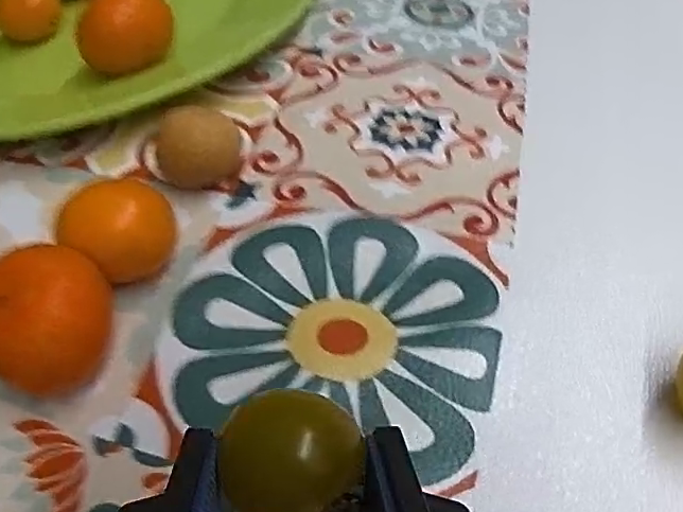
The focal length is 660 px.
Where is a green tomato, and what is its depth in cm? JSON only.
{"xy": [291, 451], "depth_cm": 10.7}
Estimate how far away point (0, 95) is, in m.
0.256
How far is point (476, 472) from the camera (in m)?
0.151
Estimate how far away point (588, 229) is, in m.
0.196
